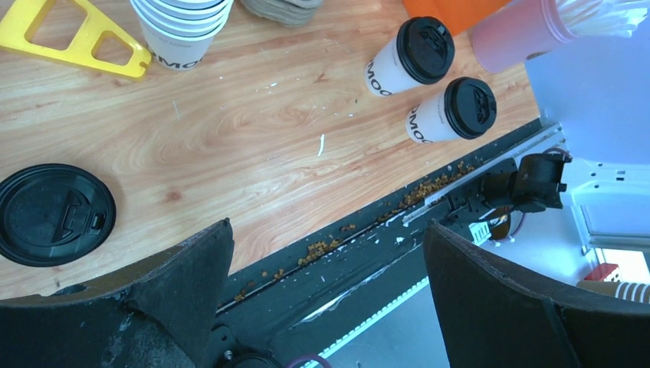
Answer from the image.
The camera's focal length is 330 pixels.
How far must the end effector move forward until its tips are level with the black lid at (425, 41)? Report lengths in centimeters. The black lid at (425, 41): 34.1 cm.
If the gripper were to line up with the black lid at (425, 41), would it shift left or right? For the black lid at (425, 41), it's right.
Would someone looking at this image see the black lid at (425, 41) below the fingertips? No.
